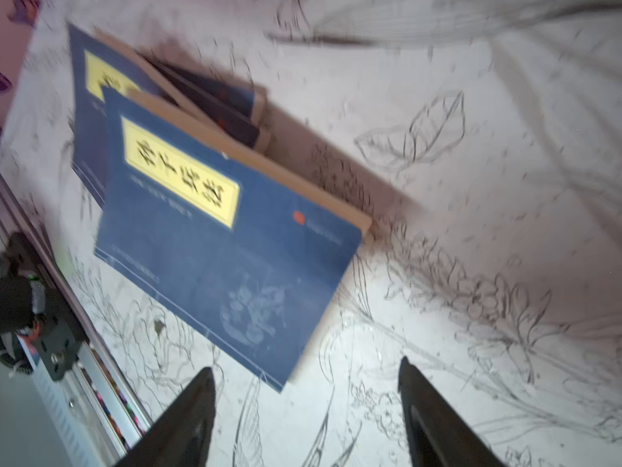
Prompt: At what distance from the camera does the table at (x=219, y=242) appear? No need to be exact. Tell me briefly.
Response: In camera coordinates, the table at (x=219, y=242) has a depth of 18cm.

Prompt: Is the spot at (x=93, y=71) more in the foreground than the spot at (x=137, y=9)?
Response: Yes.

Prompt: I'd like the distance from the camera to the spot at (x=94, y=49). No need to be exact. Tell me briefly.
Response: The distance between the lens and the spot at (x=94, y=49) is 21cm.

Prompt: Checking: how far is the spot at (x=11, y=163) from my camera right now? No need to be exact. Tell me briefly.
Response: The spot at (x=11, y=163) is at a depth of 40cm.

